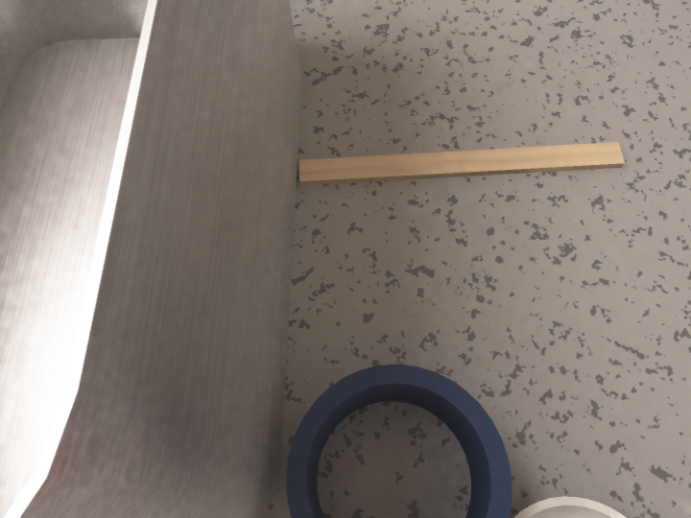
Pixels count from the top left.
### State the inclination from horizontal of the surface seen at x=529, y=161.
0°

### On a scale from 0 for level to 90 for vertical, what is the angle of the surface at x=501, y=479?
0°

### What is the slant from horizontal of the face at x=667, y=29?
0°

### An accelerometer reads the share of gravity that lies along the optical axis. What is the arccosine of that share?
24°

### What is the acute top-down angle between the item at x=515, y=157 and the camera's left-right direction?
2°

